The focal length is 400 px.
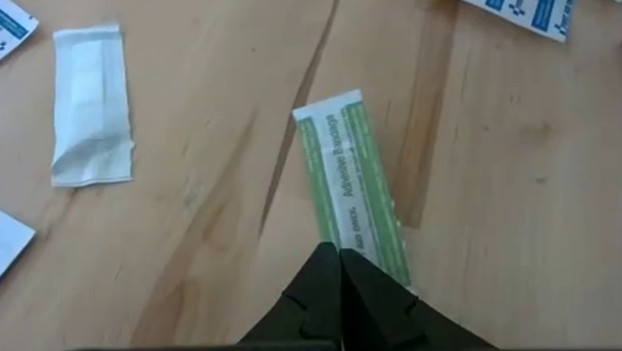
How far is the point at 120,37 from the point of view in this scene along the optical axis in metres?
0.14

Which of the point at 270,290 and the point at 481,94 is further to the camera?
the point at 481,94

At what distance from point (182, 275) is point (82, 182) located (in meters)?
0.04

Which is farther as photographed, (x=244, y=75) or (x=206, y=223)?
(x=244, y=75)

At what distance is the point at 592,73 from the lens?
0.14 m

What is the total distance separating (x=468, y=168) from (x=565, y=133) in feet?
0.12

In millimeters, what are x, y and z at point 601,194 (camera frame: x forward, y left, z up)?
(122, -89, -6)

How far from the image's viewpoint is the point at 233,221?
0.11m

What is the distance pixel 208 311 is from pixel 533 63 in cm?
13.3

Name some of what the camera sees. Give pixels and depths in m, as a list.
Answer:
- green-striped strip (351,174): 0.119 m

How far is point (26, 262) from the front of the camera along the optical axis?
0.348 feet

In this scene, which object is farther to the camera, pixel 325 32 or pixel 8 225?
pixel 325 32

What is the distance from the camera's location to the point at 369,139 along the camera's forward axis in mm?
121

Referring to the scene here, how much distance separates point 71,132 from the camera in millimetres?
122

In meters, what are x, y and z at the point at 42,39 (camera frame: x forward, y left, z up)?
(0.136, 0.091, 0.046)

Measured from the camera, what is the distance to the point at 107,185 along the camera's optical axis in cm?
11.6

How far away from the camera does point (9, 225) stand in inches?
4.30
